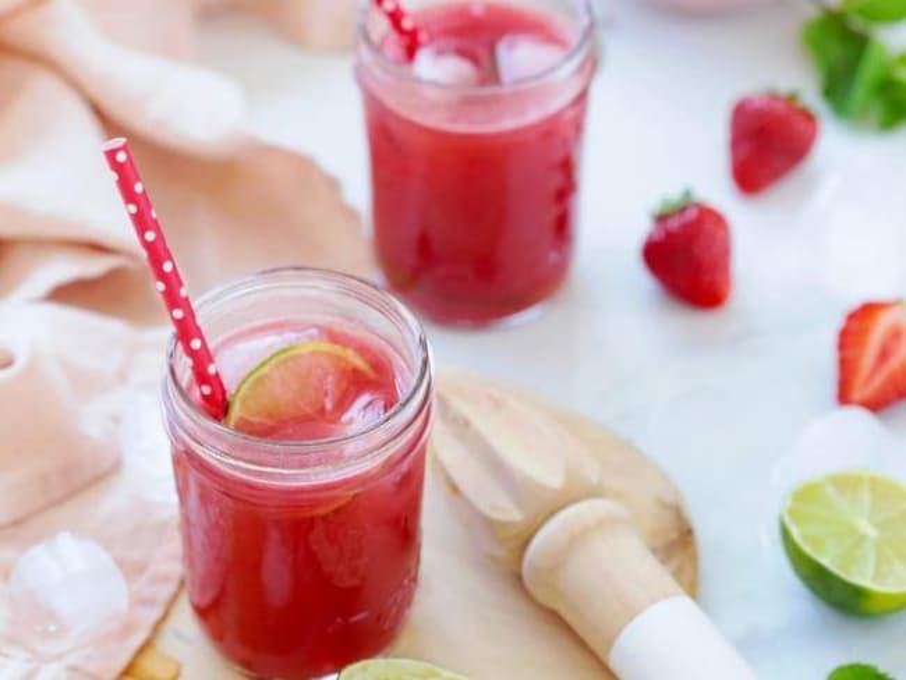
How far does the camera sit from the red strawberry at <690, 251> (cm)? 82.3
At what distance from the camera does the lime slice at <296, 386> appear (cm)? 67.2
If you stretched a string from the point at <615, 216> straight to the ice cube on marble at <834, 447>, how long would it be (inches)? 5.3
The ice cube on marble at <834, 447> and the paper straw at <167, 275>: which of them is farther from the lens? ice cube on marble
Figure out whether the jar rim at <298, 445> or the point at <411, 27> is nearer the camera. jar rim at <298, 445>
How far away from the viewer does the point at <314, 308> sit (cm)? 70.9
